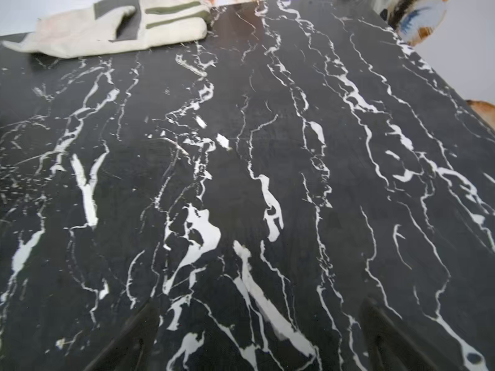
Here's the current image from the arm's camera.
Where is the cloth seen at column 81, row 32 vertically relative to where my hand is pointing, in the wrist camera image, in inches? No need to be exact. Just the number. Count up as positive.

+5

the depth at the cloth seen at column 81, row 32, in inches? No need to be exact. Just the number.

11

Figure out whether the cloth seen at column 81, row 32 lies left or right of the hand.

left

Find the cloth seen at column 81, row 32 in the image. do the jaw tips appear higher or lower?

lower

